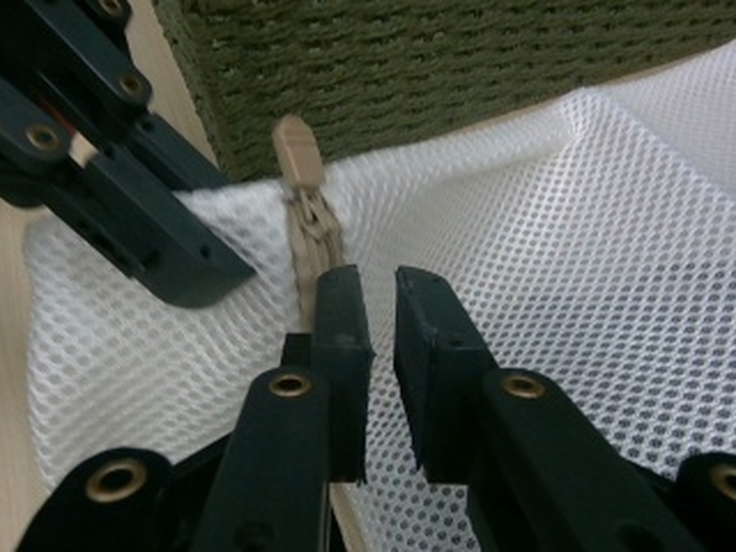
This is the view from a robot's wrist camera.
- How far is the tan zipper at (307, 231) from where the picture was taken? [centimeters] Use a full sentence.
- Along the camera's viewing axis, the tan zipper at (307, 231) is 11.5cm out.
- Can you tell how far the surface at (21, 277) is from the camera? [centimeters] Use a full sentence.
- The camera sees the surface at (21, 277) at a depth of 24.4cm.
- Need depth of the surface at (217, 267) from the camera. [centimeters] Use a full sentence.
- By my estimate, the surface at (217, 267) is 10.8cm from the camera.
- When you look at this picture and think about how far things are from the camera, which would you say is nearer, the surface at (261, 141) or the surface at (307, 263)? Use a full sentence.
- Of the surface at (261, 141) and the surface at (307, 263), nearest the camera position is the surface at (307, 263).
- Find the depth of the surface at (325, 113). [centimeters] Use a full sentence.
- Looking through the camera, the surface at (325, 113) is about 25.5cm away.
